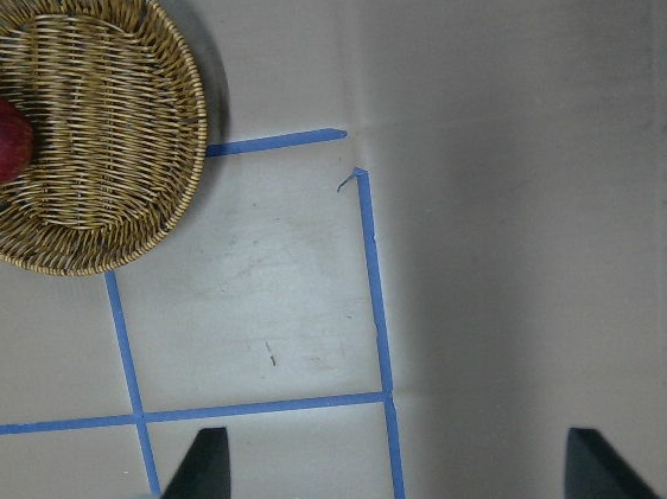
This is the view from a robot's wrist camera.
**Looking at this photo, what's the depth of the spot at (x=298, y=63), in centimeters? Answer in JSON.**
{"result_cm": 45.1}

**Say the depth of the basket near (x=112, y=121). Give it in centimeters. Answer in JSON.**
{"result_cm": 46.9}

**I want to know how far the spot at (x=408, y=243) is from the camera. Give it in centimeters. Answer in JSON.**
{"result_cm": 47.4}

